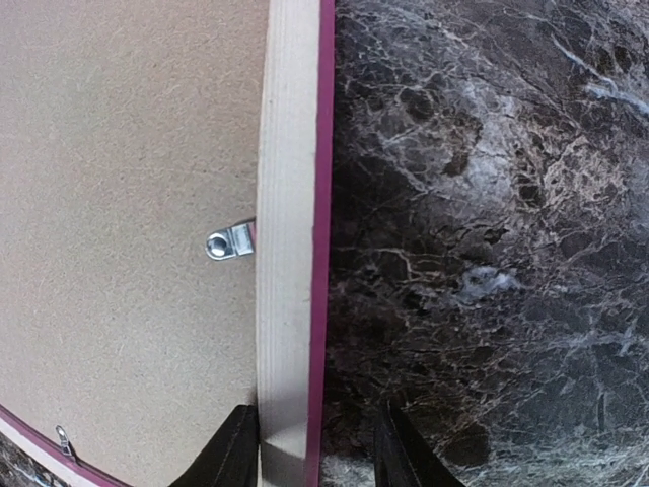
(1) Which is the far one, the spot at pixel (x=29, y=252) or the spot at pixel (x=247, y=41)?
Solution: spot at pixel (x=29, y=252)
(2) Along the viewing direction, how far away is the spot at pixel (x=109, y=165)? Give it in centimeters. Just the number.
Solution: 10.5
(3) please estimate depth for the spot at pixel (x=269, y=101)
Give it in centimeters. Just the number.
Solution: 8.1
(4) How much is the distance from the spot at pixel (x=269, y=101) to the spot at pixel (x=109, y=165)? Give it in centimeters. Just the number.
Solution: 6.6
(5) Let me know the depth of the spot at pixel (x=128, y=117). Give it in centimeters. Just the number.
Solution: 10.2
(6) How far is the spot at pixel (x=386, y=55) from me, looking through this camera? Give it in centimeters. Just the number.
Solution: 9.1
